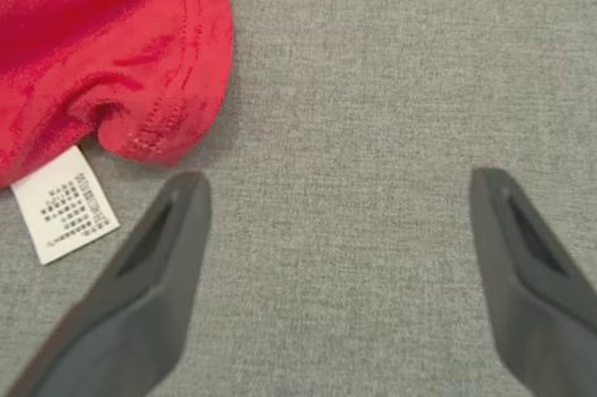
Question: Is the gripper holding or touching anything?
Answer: It isn't holding anything between its fingers.

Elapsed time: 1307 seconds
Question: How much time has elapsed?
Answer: 1307 seconds

Question: With the gripper opened to 1 centimetre, will the care label @ x=65, y=205 fit between the fingers? Yes or no?
Answer: no

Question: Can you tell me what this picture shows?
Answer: A robot gripper's two grey fingers are over a grey woven fabric surface, with a piece of red cloth and its white printed tag at the upper left.

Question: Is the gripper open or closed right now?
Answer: It's open.

